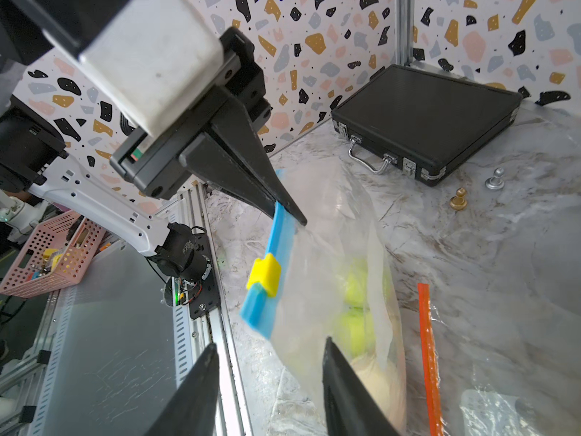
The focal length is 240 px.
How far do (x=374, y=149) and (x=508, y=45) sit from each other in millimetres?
315

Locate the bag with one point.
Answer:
(334, 264)

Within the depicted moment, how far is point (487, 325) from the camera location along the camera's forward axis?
1.160ft

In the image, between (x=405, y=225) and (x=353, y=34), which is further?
(x=353, y=34)

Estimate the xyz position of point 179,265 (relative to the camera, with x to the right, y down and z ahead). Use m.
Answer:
(-0.218, 0.087, 0.464)

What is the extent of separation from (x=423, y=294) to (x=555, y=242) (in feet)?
0.631

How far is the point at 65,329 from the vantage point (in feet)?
2.013

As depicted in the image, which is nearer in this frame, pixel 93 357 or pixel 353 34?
pixel 93 357

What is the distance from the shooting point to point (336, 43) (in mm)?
675

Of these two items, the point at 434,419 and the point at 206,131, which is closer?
the point at 206,131

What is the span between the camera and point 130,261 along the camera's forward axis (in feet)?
2.206

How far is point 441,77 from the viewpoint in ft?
1.810

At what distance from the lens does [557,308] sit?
1.122 feet

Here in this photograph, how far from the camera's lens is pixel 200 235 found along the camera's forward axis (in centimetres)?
62.6

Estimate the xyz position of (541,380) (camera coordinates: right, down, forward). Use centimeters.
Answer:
(29.1, 17.7, 31.1)

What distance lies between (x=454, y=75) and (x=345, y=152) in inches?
13.46

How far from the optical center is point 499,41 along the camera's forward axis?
536 mm

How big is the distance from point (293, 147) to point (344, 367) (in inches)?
26.10
